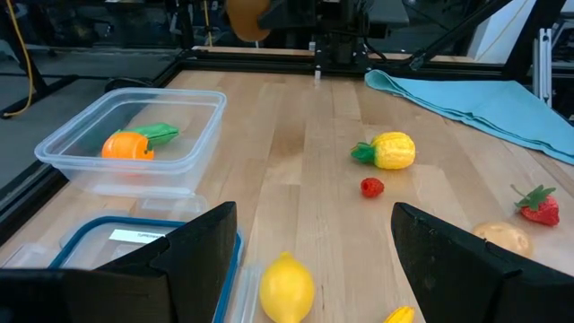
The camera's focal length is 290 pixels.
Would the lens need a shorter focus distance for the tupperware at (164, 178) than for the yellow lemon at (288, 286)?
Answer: no
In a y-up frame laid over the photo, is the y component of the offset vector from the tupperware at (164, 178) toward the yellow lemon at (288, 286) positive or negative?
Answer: negative
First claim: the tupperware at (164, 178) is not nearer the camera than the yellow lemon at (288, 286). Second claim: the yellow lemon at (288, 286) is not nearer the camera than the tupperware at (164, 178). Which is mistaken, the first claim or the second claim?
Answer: the second claim
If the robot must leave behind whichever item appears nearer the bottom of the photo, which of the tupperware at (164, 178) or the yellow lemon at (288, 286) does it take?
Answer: the tupperware
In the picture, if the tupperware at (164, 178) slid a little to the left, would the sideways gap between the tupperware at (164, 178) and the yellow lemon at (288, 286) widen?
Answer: yes
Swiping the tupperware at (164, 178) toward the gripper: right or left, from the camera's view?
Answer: right
